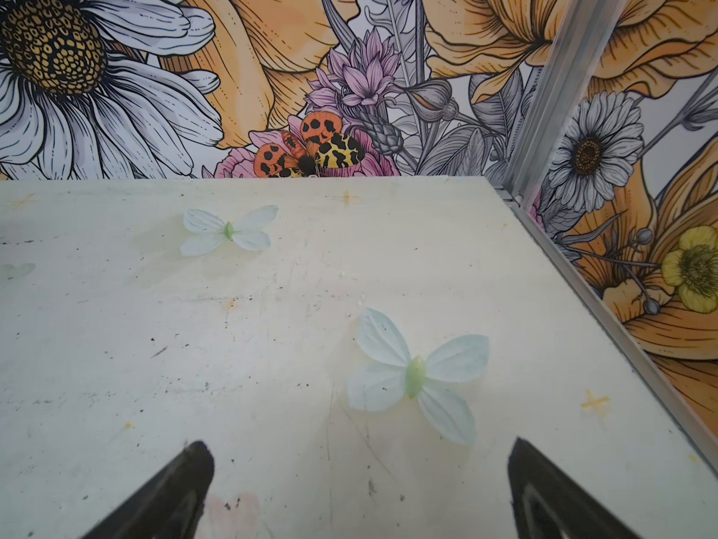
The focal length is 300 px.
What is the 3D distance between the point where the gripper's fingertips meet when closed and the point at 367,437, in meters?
0.100

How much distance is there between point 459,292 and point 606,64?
281mm

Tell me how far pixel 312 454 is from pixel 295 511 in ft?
0.089

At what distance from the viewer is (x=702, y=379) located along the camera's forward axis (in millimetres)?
243

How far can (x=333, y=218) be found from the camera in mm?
347

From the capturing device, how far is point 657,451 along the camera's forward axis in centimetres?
18.3

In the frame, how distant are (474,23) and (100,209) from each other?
18.25 inches

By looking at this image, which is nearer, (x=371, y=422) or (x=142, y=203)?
(x=371, y=422)

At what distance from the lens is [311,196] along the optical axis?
37.8 centimetres

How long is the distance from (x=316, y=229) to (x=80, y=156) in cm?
33.4

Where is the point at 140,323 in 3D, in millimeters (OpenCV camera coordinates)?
(-174, 40, 238)

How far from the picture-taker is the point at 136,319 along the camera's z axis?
0.241m

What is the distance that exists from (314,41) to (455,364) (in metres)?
0.345

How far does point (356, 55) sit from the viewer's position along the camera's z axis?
352 millimetres

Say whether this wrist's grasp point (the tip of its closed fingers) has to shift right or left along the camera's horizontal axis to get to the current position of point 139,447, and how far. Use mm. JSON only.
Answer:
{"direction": "left", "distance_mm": 129}

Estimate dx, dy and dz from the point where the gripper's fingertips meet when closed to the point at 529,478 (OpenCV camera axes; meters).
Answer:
(0.046, -0.002, -0.014)

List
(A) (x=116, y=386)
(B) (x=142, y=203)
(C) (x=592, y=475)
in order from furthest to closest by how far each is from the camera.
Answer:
1. (B) (x=142, y=203)
2. (A) (x=116, y=386)
3. (C) (x=592, y=475)

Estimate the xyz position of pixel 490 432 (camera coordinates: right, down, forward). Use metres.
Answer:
(0.083, 0.097, 0.187)

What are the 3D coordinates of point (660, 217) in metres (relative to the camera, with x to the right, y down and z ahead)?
(0.273, -0.044, 0.275)

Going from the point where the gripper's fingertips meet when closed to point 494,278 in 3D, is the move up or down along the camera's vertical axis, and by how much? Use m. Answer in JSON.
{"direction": "up", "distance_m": 0.045}

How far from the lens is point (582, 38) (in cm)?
33.7

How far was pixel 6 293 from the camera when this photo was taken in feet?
0.840

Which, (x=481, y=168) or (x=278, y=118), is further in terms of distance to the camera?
(x=481, y=168)

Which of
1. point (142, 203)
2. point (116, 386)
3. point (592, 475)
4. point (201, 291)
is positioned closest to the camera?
point (592, 475)

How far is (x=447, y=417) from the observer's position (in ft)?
0.632

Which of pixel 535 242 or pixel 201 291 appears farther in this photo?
pixel 535 242

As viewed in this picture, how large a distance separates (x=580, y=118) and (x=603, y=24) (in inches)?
3.21
